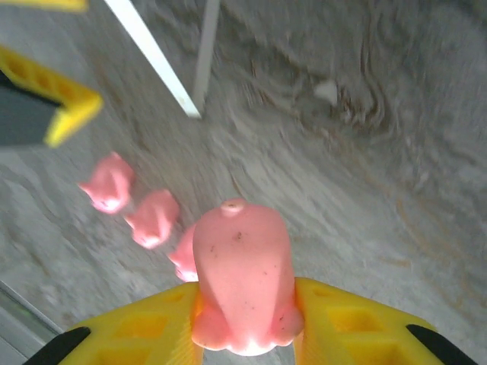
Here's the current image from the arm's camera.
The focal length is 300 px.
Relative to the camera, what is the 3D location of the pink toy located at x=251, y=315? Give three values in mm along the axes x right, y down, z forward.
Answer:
(2, 34, 77)
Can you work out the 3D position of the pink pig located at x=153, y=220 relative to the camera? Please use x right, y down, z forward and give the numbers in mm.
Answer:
(-70, 29, 228)
